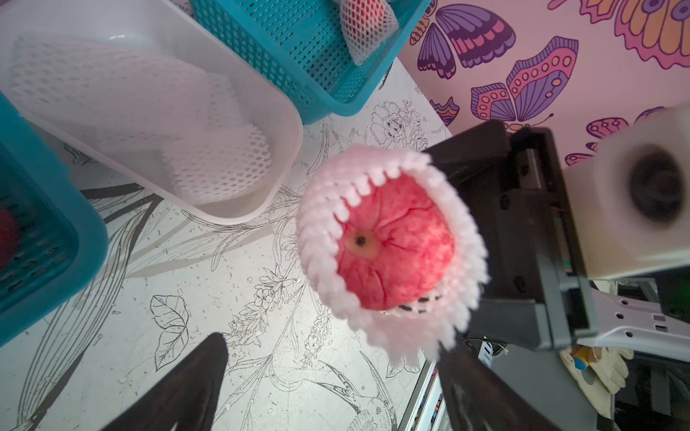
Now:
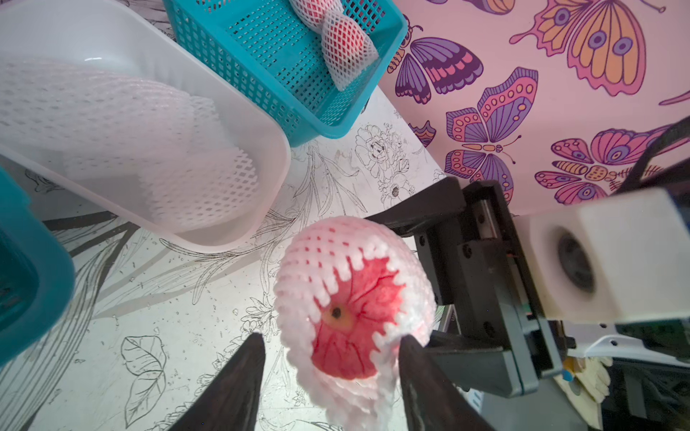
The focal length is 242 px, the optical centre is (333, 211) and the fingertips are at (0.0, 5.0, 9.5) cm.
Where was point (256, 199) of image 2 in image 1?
[269, 175]
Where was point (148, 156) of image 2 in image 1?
[169, 132]
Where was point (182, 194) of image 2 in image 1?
[200, 168]
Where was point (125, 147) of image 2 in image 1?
[148, 123]
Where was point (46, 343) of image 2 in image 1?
[89, 296]
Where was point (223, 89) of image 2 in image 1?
[237, 65]
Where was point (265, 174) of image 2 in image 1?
[278, 151]
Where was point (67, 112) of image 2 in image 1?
[96, 89]
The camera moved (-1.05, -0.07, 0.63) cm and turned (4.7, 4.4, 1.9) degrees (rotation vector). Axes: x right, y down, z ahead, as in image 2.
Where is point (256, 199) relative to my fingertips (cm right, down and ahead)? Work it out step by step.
Match in image 1: (269, 175)
Lens distortion: small
Corrected for the turn = (269, 175) rotated by (-4.7, -4.4, -1.9) degrees = (248, 197)
Shift in x = 248 - 256 = -8 px, too small to triangulate
Depth ≈ 26.5 cm
Right of the camera = (x - centre x) * depth / focal length = (256 - 333) * 26.5 / 242 = -8.4 cm
Down from the camera = (y - centre y) * depth / focal length = (199 - 211) * 26.5 / 242 = -1.3 cm
From the fingertips = (right, down, depth) - fingertips = (-8.4, -1.3, 26.5) - (0.0, 5.0, 9.5) = (-8.4, -6.3, 17.0) cm
Between the fingers? no
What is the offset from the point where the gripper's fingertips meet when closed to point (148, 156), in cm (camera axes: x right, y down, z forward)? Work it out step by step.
Match in image 1: (169, 132)
Lens distortion: small
Corrected for the turn = (169, 132) rotated by (-4.7, -4.4, -1.9) degrees = (142, 156)
Shift in x = 142 - 148 = -6 px, too small to triangulate
Depth ≈ 21.0 cm
Right of the camera ≈ -16.1 cm
Down from the camera ≈ -4.5 cm
From the fingertips = (right, down, depth) - fingertips = (-16.1, -4.5, 21.0) - (0.0, 5.0, 9.5) = (-16.1, -9.5, 11.5) cm
Between the fingers? no
